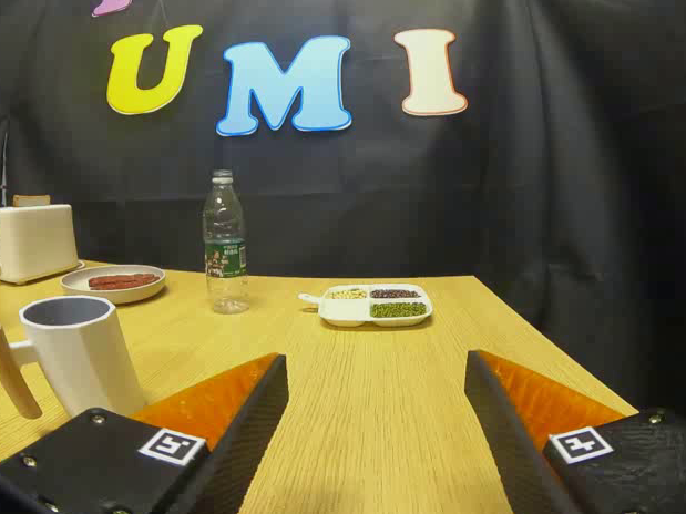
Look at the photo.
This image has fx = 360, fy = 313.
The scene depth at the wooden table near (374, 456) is 0.218 m.
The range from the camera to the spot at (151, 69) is 0.815 m.
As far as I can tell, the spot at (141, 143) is 0.846 m from the camera.
